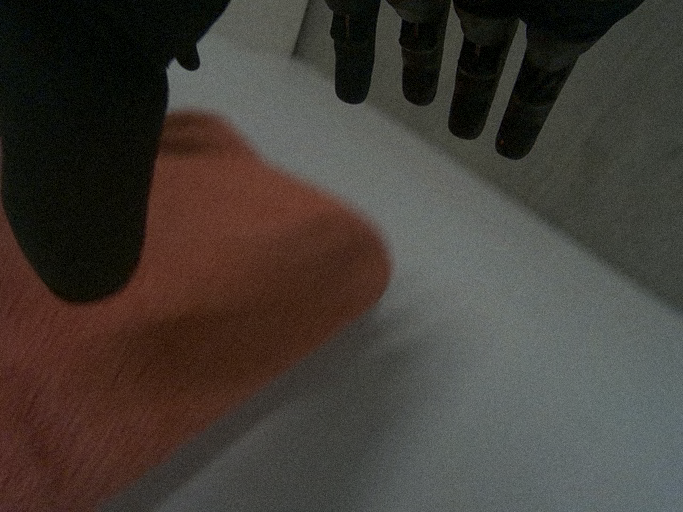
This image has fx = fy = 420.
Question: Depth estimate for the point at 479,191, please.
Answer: I'd estimate 59.0 cm.

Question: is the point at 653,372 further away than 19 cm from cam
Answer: yes

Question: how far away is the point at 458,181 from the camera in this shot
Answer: The camera is 58.0 cm from the point at 458,181.

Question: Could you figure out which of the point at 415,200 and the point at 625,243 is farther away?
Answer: The point at 625,243 is the farther one.

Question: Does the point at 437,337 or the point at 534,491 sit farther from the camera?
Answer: The point at 437,337, it's more distant.

